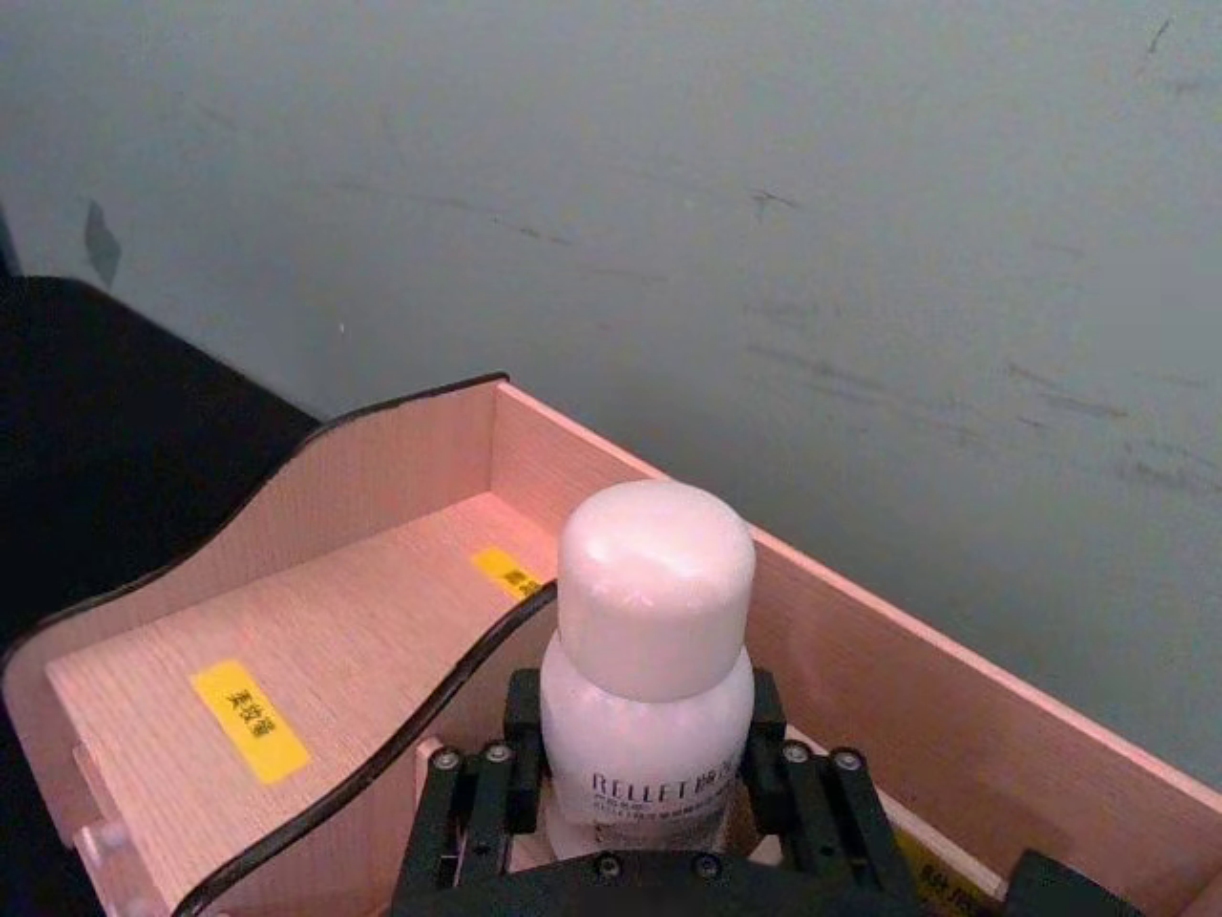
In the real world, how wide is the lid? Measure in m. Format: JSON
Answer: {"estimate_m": 0.032}
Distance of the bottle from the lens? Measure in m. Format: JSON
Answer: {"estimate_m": 0.126}
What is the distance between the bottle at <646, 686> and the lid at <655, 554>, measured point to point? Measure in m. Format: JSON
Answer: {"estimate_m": 0.023}
